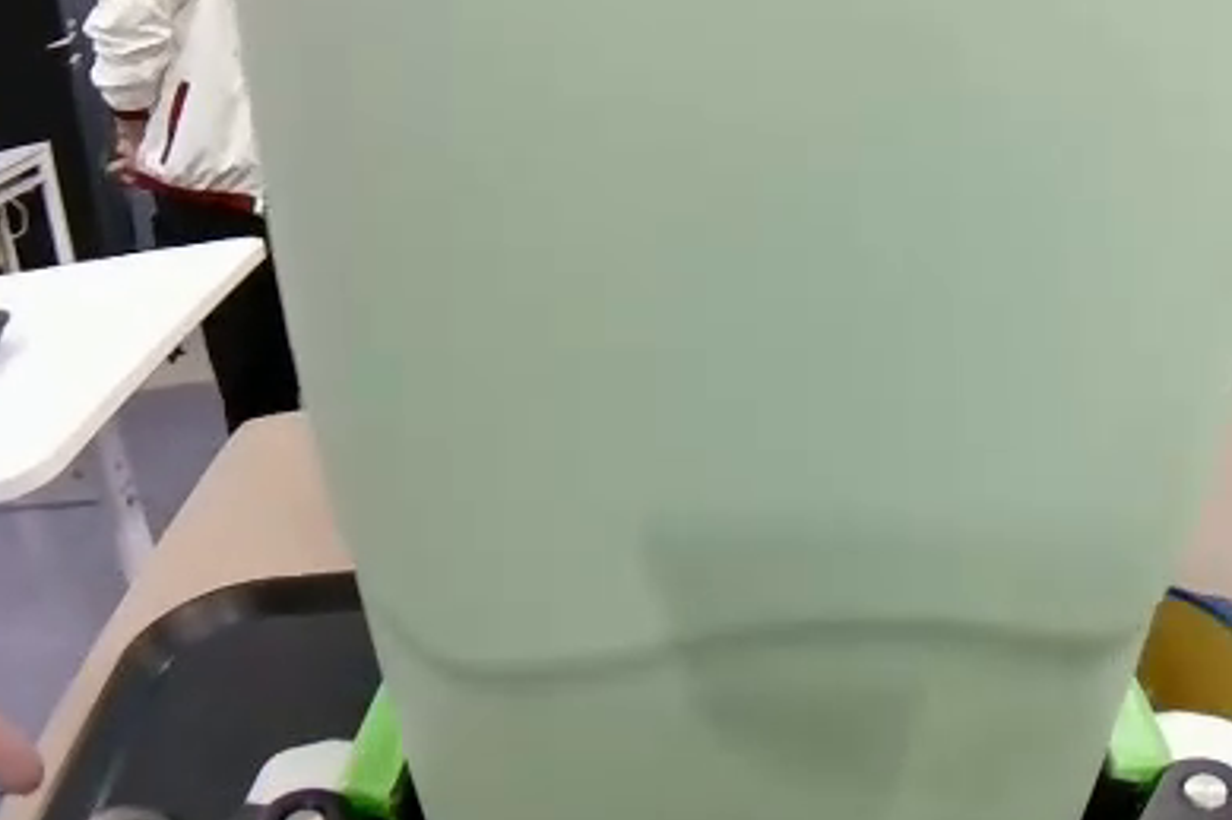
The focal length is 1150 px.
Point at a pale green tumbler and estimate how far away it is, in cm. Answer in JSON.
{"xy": [768, 216], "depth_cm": 6.4}
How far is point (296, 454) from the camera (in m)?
0.637
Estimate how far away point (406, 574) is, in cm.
7.8
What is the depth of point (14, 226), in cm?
334.3
